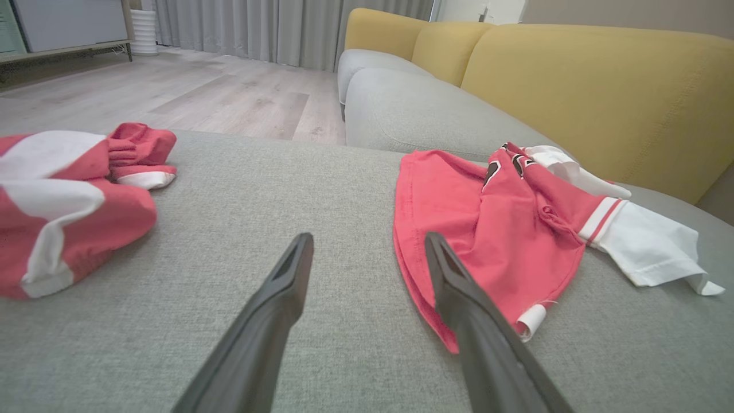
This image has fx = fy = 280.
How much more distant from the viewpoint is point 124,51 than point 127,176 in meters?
2.154 m

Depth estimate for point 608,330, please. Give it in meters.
0.191 m

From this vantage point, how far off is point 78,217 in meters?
0.139 m

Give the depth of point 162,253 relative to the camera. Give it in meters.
0.182 m

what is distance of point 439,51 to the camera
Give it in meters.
1.898 m

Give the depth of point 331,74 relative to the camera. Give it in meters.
3.183 m

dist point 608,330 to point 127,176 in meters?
0.385 m

